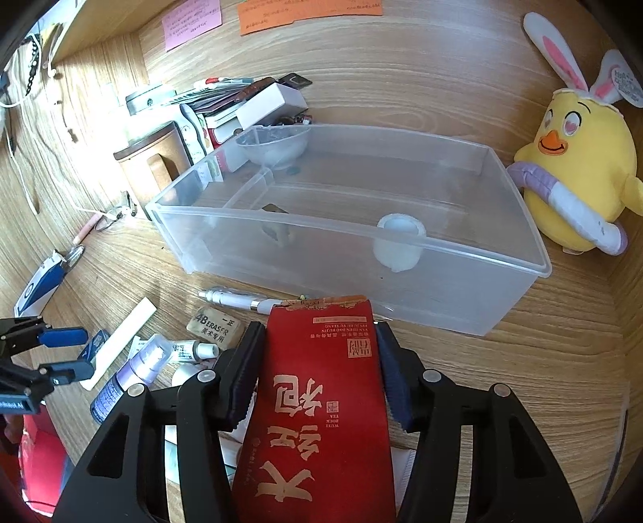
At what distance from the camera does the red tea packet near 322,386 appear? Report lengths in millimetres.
The red tea packet near 322,386 sits about 91 millimeters away.
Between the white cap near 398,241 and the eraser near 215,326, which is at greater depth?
It's the eraser.
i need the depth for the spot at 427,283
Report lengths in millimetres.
Around 119 millimeters.
